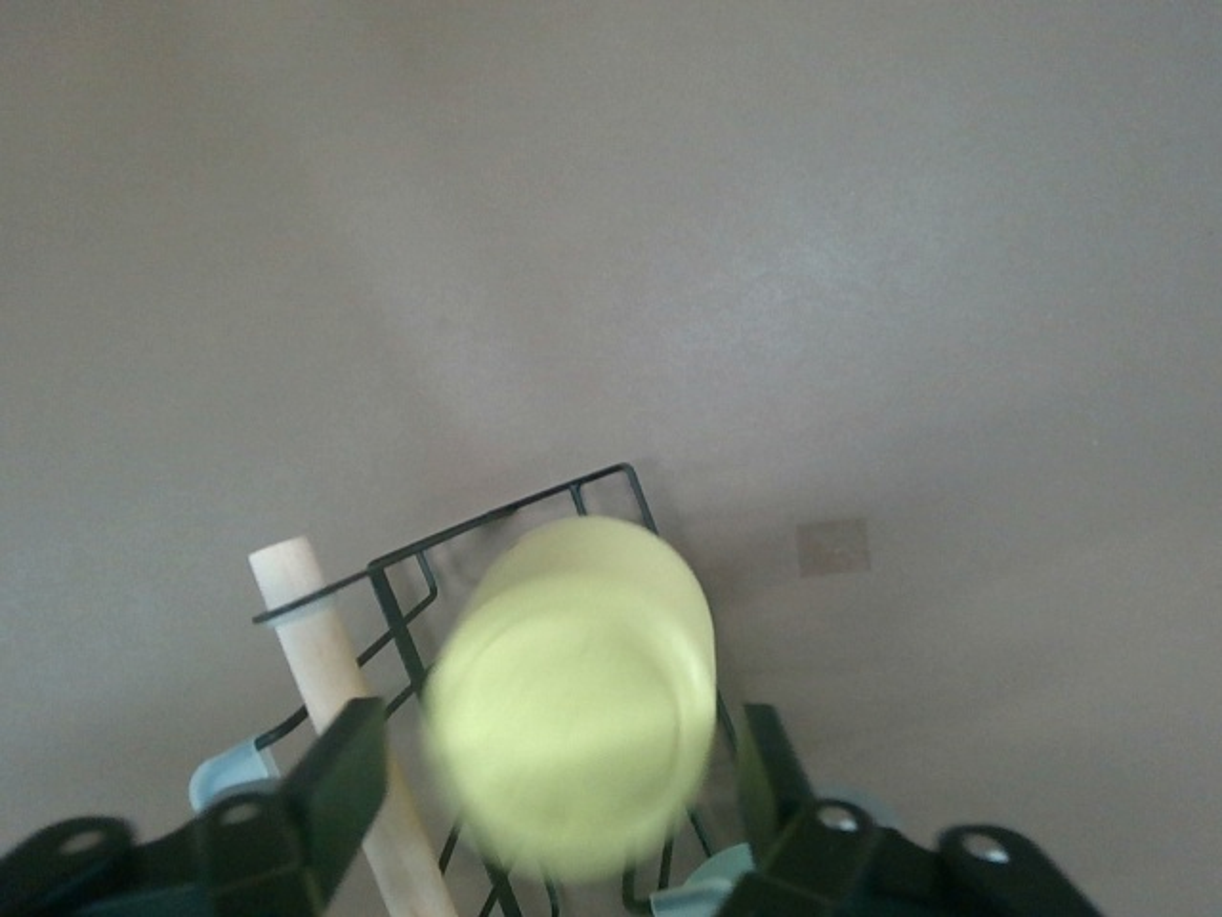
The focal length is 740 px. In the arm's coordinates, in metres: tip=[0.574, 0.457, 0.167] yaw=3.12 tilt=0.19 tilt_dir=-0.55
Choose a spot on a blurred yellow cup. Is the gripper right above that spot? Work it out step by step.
Blurred yellow cup: at (569, 698)
Spot straight below the gripper: (567, 730)
Gap right in the picture ≈ 0.002 m
Gap up in the picture ≈ 0.008 m
Picture right, in the arm's axes = (cos(yaw), sin(yaw)) = (cos(3.12), sin(3.12)) = (-1.000, 0.022)
Picture up, in the arm's axes = (-sin(yaw), cos(yaw)) = (-0.022, -1.000)
Move = gap right × picture right + gap up × picture up = 0.002 × (-1.000, 0.022) + 0.008 × (-0.022, -1.000) = (-0.002, -0.008) m
Goal = tip + move = (0.574, 0.457) + (-0.002, -0.008) = (0.572, 0.449) m
Length of the move = √((-0.002)² + (-0.008)²) = 0.008 m
Lined up (within 0.02 m)? 0.008 < 0.02, so yes
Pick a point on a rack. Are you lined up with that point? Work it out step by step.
Rack: at (514, 520)
Spot straight below the gripper: (567, 730)
Gap right in the picture ≈ -0.062 m
Gap up in the picture ≈ 0.029 m
Picture right, in the arm's axes = (cos(yaw), sin(yaw)) = (cos(3.12), sin(3.12)) = (-1.000, 0.022)
Picture up, in the arm's axes = (-sin(yaw), cos(yaw)) = (-0.022, -1.000)
Move = gap right × picture right + gap up × picture up = -0.062 × (-1.000, 0.022) + 0.029 × (-0.022, -1.000) = (0.061, -0.030) m
Goal = tip + move = (0.574, 0.457) + (0.061, -0.030) = (0.635, 0.427) m
Length of the move = √(0.061² + (-0.030)²) = 0.068 m
Lined up (within 0.02 m)? 0.068 ≥ 0.02, so no
